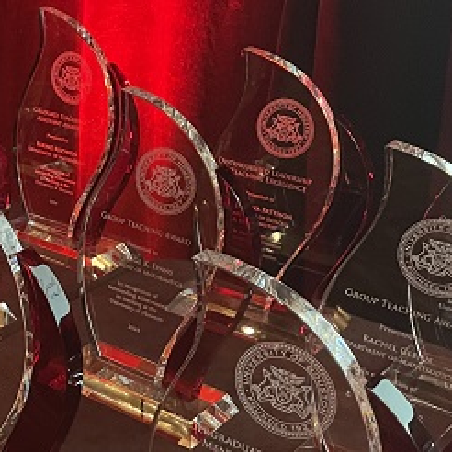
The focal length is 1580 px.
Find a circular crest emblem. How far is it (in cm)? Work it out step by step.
Pixel: (285, 390)
Edges: (241, 357), (329, 423)
Size in pixels = √((329 - 241)² + (423 - 357)²) = 110 px
Actual size ≈ 5.3 cm
Depth = focal length × actual size / size in pixels = 1580 × 5.3 / 110 = 76.1 cm
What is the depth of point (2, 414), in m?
0.927
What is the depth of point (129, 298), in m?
1.061
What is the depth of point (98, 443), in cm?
104.4
